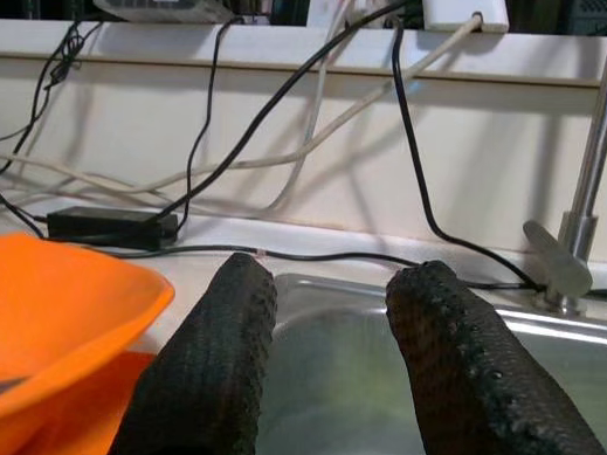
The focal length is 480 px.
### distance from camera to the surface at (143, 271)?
23.4 cm

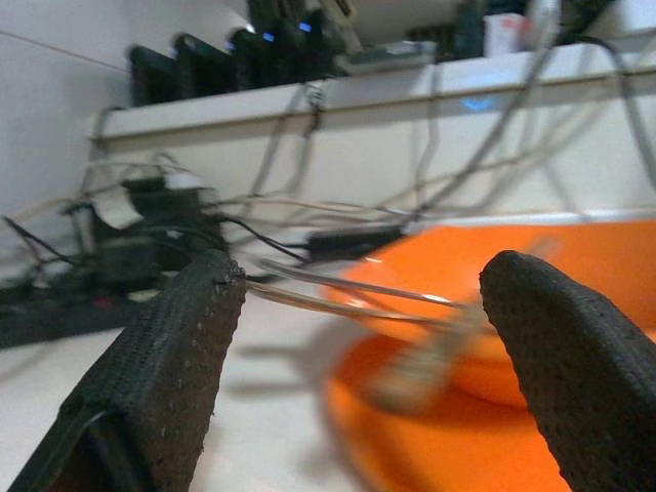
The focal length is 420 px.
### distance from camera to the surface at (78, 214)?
58.4 cm

